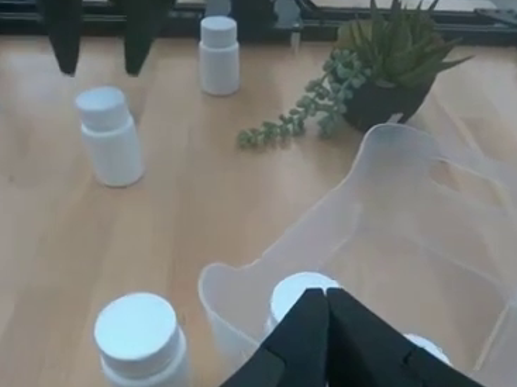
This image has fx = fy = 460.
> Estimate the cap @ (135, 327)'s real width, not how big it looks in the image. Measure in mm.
34 mm
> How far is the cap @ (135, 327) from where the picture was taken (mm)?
203 mm
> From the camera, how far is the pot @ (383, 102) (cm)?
41.2 cm
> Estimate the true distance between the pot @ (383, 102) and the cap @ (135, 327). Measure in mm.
308 mm
